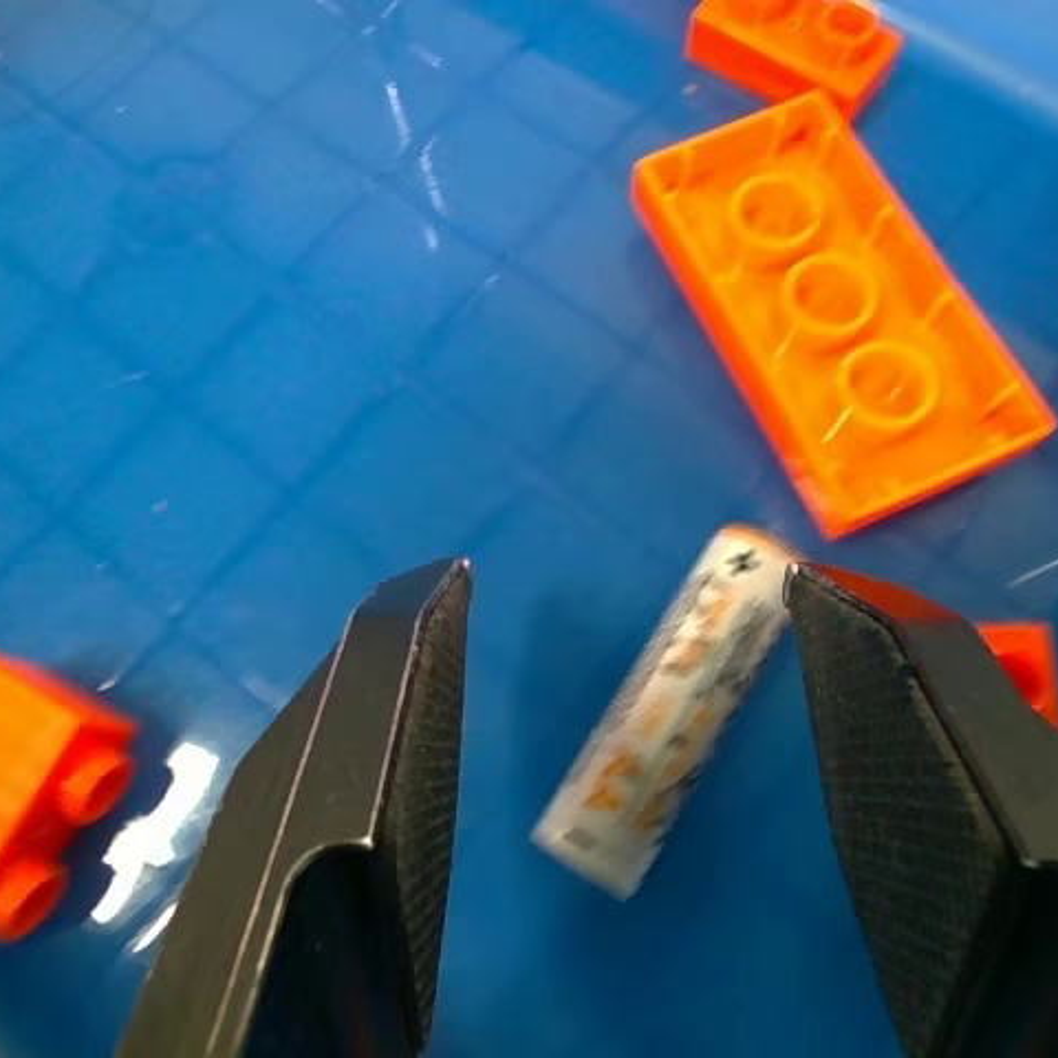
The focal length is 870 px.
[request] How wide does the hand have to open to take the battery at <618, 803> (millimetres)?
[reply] Close to 13 mm.
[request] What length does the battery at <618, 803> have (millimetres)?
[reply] It measures roughly 48 mm.
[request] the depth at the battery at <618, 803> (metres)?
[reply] 0.103 m, roughly.
